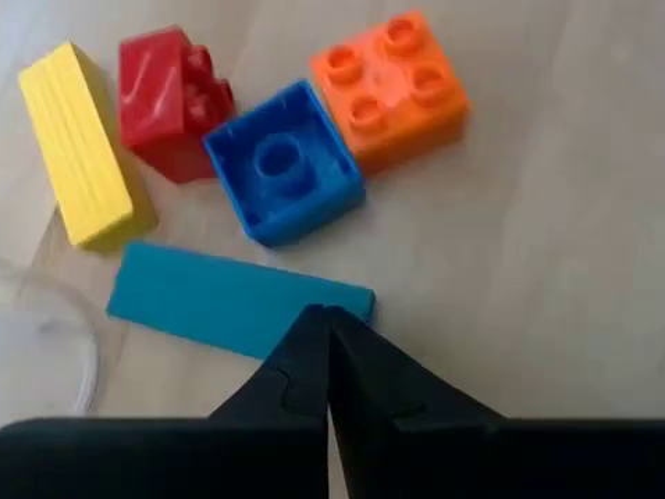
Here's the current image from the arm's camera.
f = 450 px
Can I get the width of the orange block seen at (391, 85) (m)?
0.031 metres.
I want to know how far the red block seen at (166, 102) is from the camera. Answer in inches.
4.7 inches.
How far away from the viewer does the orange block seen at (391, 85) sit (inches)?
4.5 inches.
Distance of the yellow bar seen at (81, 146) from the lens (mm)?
143 millimetres.
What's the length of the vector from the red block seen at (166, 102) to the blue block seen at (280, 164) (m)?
0.034 metres.
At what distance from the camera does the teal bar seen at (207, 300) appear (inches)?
5.0 inches.
